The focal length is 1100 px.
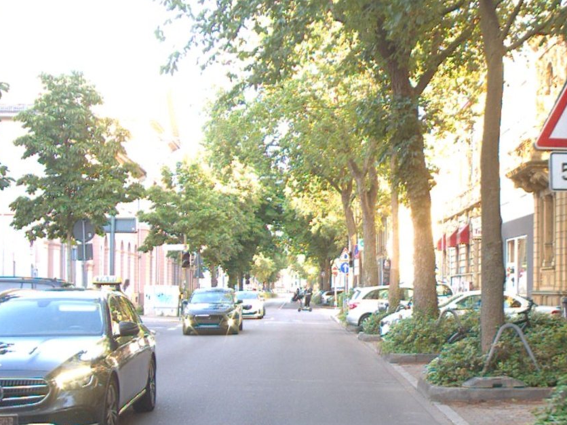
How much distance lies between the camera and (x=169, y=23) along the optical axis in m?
16.9

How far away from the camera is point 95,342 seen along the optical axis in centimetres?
1091

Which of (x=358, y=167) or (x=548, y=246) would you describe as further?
(x=358, y=167)

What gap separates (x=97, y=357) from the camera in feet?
34.2

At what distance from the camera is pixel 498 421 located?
1256 centimetres

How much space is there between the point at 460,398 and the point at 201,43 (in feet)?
20.5

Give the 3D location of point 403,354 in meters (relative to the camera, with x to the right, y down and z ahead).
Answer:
(2.40, 2.70, 21.68)

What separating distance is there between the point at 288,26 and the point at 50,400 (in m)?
8.20

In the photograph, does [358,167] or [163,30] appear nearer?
[163,30]

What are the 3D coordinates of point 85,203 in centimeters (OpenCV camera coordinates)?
(-514, -21, 2896)

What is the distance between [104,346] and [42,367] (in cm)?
99

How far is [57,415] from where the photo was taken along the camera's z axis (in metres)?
9.92

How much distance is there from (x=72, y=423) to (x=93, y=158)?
1975 cm

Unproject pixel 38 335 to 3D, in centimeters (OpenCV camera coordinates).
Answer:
(-248, 119, 1125)

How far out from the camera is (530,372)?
15208mm

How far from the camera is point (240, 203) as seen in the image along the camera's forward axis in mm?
77900

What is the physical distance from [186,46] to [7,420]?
7845 millimetres

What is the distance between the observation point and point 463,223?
178 ft

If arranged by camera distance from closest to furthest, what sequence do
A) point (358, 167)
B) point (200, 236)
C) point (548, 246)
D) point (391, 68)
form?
point (391, 68) < point (548, 246) < point (358, 167) < point (200, 236)

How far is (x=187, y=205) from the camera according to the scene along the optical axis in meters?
57.4

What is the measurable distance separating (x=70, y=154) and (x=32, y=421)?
1976 cm

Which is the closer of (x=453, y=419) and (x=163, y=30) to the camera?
(x=453, y=419)

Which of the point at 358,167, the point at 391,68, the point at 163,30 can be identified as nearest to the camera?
the point at 163,30
